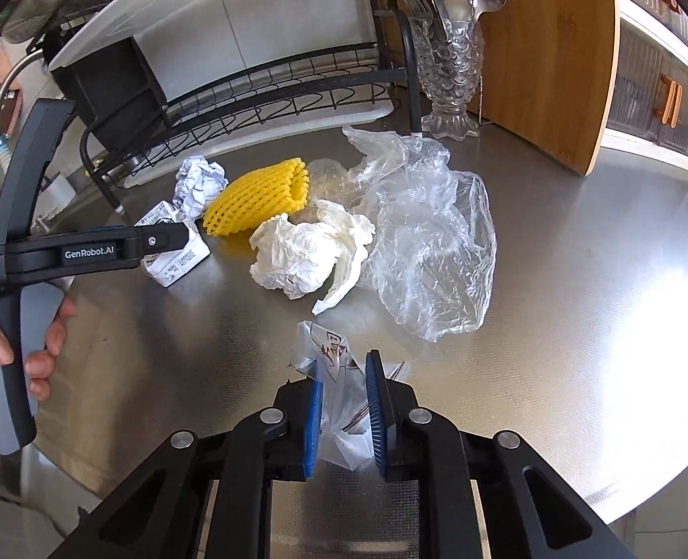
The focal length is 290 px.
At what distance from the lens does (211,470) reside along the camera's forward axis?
0.060 metres

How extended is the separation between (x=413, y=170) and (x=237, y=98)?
14.95 inches

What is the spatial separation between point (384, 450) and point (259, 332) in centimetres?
11.8

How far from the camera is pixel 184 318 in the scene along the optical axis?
183 millimetres

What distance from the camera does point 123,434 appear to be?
134mm

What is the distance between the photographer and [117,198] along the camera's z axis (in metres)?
0.320

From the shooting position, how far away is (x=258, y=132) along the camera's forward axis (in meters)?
0.278

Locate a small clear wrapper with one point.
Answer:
[337,405]

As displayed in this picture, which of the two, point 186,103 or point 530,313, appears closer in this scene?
point 530,313

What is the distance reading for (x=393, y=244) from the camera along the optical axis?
15.9 centimetres

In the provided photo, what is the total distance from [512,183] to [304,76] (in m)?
0.367

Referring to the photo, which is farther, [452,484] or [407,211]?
[407,211]

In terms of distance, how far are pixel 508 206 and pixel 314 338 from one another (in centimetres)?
17.9

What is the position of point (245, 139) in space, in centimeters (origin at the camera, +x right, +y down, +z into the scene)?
(-10.6, -15.4, 28.1)

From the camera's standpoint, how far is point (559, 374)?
0.386ft

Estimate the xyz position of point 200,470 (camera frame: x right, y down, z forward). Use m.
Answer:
(-0.038, 0.050, 0.058)

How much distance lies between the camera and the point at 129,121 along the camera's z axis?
32.9 cm

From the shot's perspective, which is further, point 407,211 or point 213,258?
point 213,258
